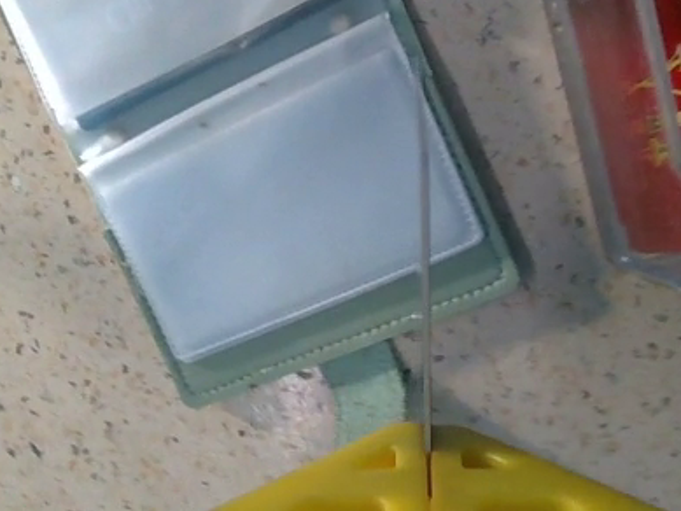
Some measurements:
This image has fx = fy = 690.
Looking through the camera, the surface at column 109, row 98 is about 19 centimeters away.
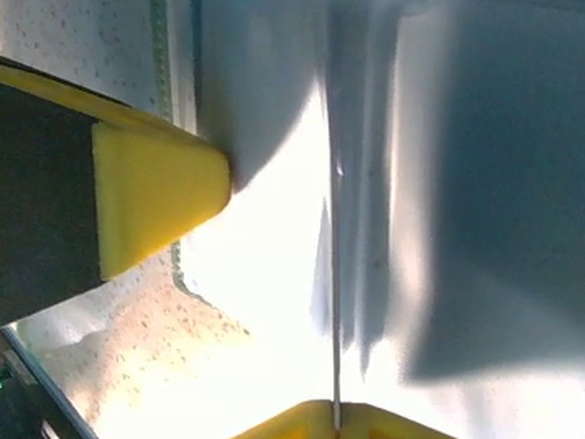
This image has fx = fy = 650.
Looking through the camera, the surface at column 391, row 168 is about 13 centimeters away.
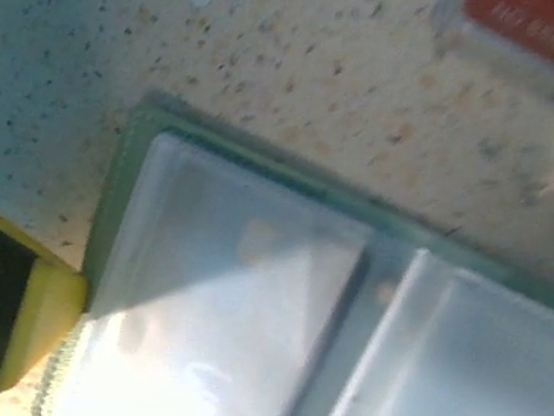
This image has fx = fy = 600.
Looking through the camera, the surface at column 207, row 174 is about 15 centimeters away.
